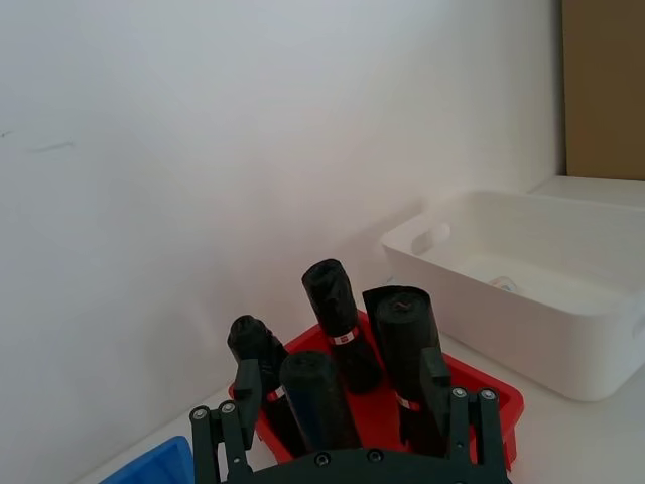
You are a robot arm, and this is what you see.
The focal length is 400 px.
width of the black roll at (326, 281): 1.5 inches
